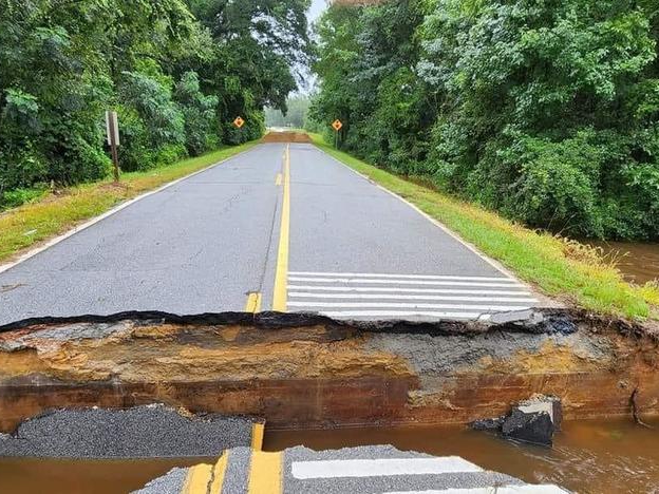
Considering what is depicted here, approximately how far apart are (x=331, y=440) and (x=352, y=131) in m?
37.7

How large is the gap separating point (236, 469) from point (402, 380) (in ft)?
5.90

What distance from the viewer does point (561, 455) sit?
4044mm

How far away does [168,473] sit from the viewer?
3.34 metres

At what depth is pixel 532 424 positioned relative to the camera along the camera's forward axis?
4247mm

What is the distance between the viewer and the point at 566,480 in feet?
12.1

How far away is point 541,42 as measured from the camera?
10882 millimetres

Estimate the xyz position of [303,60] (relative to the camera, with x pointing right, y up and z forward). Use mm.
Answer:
(-2427, 17640, 46345)

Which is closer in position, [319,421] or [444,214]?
[319,421]

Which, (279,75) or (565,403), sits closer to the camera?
(565,403)

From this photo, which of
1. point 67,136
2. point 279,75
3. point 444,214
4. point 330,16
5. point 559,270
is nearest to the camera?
point 559,270

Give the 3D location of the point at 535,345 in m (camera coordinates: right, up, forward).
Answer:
(2.01, -0.96, 4.71)

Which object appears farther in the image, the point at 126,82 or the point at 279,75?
the point at 279,75

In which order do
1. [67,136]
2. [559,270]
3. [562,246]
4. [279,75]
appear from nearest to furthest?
[559,270] → [562,246] → [67,136] → [279,75]

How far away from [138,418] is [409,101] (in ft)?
74.3

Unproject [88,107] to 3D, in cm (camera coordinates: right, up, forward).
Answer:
(-666, 387, 1367)

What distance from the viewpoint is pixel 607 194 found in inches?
451

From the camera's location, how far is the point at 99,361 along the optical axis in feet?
13.7

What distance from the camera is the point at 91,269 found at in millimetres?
5841

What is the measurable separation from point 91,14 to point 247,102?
94.9 feet

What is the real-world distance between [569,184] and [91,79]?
12.7m

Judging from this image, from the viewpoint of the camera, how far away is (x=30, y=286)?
5.21 metres

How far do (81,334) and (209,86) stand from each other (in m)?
37.5
